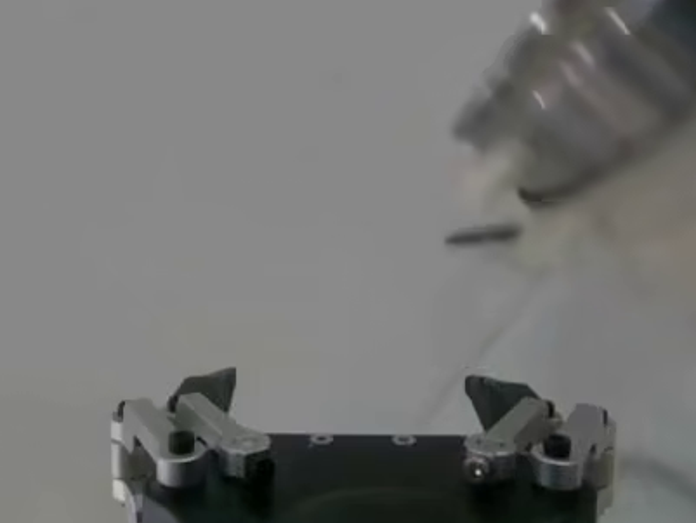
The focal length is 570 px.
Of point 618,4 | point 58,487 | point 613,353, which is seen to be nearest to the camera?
point 618,4

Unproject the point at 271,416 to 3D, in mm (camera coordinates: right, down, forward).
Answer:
(-88, 175, 652)

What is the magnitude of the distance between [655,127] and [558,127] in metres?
0.05

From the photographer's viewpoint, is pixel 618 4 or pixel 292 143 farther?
pixel 292 143

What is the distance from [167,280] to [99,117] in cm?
19.4

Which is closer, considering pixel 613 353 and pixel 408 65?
pixel 613 353

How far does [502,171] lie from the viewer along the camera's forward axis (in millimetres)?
372

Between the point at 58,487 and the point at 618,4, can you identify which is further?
the point at 58,487

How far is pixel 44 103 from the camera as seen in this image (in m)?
0.60

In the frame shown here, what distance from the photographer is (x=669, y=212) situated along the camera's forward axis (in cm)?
33.6

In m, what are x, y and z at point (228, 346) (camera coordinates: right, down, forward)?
(-0.136, 0.095, 0.640)

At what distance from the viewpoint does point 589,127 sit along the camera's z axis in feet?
1.06

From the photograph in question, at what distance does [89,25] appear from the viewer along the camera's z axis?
0.61 m

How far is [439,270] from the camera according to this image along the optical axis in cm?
68.3

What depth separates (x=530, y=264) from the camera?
0.70 meters

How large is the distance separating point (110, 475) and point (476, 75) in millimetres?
614

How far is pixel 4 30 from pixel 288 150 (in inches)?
13.36

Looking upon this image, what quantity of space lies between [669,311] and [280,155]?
412mm

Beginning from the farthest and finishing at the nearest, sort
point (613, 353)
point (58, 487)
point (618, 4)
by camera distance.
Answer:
point (58, 487)
point (613, 353)
point (618, 4)

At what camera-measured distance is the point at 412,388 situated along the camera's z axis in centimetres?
68.3

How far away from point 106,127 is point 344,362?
1.229 feet

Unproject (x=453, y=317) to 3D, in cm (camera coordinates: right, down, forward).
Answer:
(12.5, 6.6, 68.8)

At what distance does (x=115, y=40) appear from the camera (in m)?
0.61
